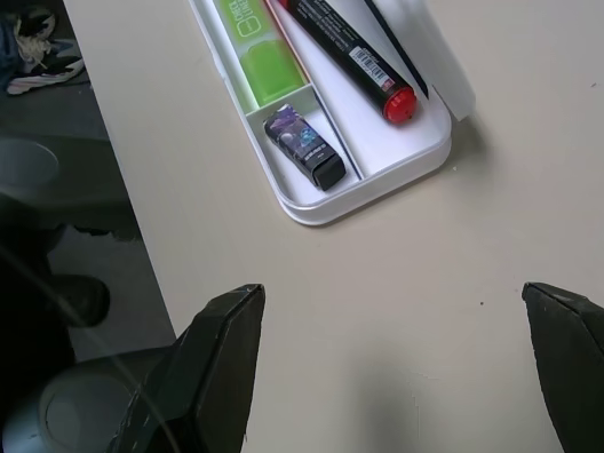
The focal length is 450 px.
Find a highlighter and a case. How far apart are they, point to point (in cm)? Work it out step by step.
Highlighter: pixel (272, 73), depth ≈ 22.3 cm
Case: pixel (384, 155), depth ≈ 21.3 cm
Offset across the image ≈ 7.0 cm
Depth offset = 22.3 − 21.3 = 1.0 cm
Distance = √(offset across the image² + depth offset²) = √(7.0² + 1.0²) = 7.1 cm
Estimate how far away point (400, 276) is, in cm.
19.8
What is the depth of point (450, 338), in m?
0.19
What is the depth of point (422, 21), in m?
0.21
